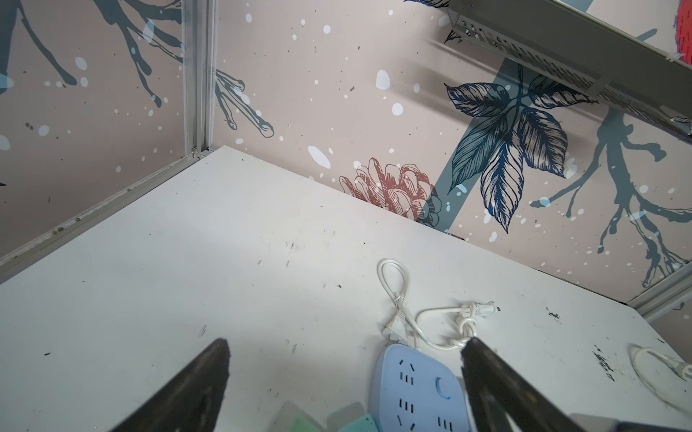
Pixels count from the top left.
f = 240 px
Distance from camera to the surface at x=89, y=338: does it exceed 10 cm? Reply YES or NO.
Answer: YES
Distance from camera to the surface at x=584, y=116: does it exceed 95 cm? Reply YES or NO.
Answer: NO
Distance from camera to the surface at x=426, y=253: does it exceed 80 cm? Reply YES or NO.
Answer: NO
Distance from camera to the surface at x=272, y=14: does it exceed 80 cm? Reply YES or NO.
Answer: NO
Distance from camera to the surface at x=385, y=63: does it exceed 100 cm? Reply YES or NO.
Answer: NO
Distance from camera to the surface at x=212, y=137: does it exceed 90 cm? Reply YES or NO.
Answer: NO
